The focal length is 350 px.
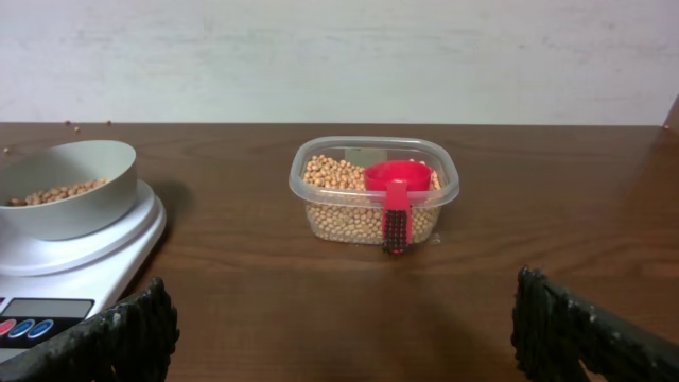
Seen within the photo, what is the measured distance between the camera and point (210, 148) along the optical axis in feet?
1.74

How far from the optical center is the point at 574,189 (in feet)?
1.40

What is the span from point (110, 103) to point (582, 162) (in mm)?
756

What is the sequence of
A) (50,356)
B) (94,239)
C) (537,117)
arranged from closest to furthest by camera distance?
(50,356) → (94,239) → (537,117)

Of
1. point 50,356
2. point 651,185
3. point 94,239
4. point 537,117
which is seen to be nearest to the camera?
point 50,356

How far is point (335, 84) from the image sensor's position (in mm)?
570

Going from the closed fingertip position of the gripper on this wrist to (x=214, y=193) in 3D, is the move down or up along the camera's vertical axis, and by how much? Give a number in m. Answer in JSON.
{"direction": "up", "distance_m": 0.029}

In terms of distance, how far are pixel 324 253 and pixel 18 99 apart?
24.91 inches

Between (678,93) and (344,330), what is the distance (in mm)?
687

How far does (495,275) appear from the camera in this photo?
0.31 meters

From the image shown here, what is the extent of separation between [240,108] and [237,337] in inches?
16.83

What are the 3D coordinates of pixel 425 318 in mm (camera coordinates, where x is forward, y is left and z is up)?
(275, -72, -104)

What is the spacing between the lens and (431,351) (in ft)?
0.82

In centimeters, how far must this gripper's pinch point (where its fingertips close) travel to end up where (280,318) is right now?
19.9

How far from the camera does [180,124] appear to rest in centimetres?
60.9

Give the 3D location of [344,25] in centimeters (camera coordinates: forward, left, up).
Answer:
(52.0, -1.2, 24.7)

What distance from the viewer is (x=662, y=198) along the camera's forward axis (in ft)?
1.33

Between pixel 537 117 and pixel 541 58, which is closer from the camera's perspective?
pixel 541 58

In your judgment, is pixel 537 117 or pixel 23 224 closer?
pixel 23 224

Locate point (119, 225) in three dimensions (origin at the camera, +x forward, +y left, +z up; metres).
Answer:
(0.314, 0.199, -0.034)

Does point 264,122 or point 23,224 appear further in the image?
point 264,122

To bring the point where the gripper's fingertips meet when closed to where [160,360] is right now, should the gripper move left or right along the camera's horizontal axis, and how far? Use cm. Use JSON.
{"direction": "left", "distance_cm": 4.6}

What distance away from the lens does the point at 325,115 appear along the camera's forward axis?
600 mm

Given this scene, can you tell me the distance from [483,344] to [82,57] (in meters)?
0.68

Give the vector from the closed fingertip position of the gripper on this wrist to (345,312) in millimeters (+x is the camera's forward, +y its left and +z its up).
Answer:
(185, -8, -66)

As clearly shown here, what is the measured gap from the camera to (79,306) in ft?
0.86

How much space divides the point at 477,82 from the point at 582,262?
342mm
